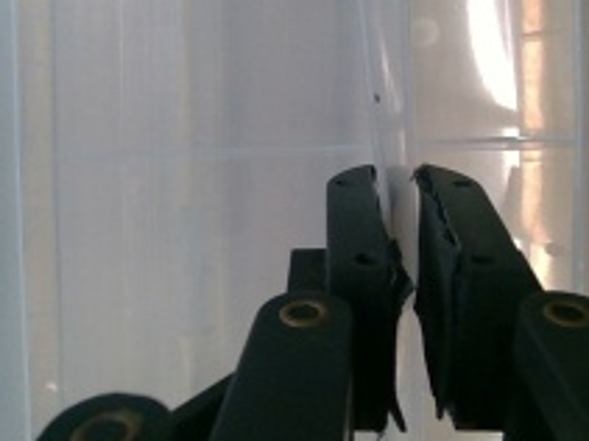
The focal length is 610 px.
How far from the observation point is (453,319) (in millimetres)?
80

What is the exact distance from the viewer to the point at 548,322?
69 mm

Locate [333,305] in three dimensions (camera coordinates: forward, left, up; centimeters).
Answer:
(7.5, -0.5, -1.0)

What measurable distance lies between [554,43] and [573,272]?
9.5 cm

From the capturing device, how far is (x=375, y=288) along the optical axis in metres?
0.08

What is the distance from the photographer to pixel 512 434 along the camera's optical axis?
7.8 cm

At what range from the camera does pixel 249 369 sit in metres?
0.07

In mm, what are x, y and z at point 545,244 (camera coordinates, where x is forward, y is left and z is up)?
(246, -105, -10)

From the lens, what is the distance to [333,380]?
0.209ft

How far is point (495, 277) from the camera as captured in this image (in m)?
0.08

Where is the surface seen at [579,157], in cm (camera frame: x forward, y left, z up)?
(24.0, -11.7, 2.6)

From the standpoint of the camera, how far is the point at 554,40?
0.24m

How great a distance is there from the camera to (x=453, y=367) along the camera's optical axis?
0.265 ft
